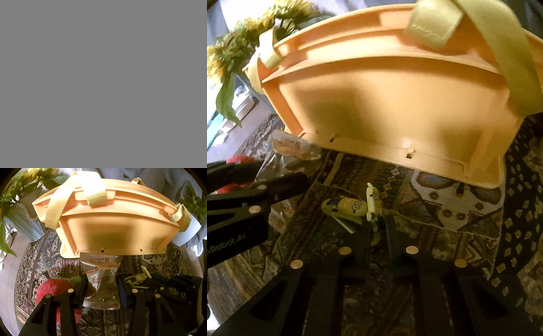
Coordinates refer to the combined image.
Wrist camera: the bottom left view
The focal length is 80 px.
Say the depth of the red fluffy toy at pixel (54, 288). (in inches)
3.3 inches

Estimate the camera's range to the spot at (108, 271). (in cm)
10.2 centimetres

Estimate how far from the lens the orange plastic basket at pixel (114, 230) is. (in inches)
5.0 inches

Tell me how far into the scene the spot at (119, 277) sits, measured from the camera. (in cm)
10.5 centimetres

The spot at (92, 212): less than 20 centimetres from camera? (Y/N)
Y

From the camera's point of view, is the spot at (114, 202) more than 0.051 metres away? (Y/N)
Y

